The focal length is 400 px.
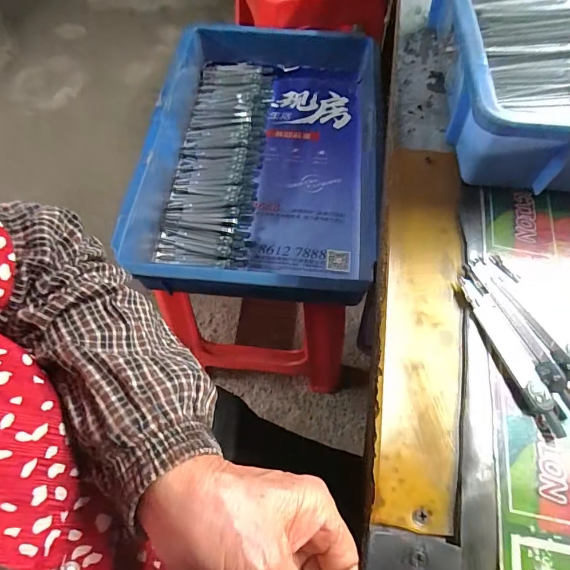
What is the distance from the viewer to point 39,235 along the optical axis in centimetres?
26.7

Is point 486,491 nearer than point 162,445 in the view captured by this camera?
No

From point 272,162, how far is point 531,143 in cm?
35.3

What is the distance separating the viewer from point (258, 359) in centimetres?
78.3

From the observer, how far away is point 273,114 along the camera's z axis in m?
0.607

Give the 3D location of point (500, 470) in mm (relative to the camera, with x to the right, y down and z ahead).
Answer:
(124, 107, 231)

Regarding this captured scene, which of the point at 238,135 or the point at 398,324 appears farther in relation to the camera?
the point at 238,135

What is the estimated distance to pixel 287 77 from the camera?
2.135ft

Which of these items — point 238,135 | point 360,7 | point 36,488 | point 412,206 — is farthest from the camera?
point 360,7

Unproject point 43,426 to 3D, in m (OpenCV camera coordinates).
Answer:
(-0.129, 0.076, 0.216)

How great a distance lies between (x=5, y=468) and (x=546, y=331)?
1.046 feet

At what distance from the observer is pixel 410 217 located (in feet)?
1.063

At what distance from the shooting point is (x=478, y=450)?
9.31 inches

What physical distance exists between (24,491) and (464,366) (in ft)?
0.843

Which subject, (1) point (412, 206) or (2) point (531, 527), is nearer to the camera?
(2) point (531, 527)

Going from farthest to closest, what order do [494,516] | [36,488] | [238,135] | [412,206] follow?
1. [238,135]
2. [412,206]
3. [494,516]
4. [36,488]

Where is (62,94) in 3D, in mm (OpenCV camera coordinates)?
(-861, -737, 1561)

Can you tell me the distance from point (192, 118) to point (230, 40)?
140 millimetres

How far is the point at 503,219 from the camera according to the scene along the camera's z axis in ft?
1.047

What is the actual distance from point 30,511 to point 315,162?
0.499m

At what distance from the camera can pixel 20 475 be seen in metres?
0.194

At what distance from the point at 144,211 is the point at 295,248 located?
19.6 cm

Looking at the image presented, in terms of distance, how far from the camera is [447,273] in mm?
297
